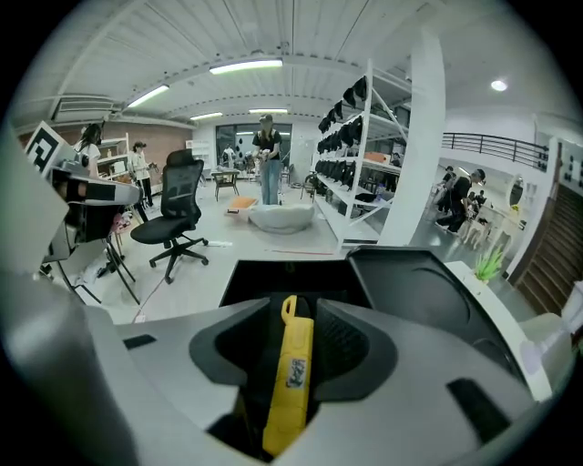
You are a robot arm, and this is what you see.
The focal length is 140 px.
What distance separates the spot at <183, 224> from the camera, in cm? 98.7cm
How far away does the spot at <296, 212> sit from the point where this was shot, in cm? 173.4cm
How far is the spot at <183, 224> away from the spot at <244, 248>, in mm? 742mm
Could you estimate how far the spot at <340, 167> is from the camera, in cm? 137.5cm
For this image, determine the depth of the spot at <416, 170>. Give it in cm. 91.3cm
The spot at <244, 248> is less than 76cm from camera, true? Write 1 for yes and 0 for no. 0
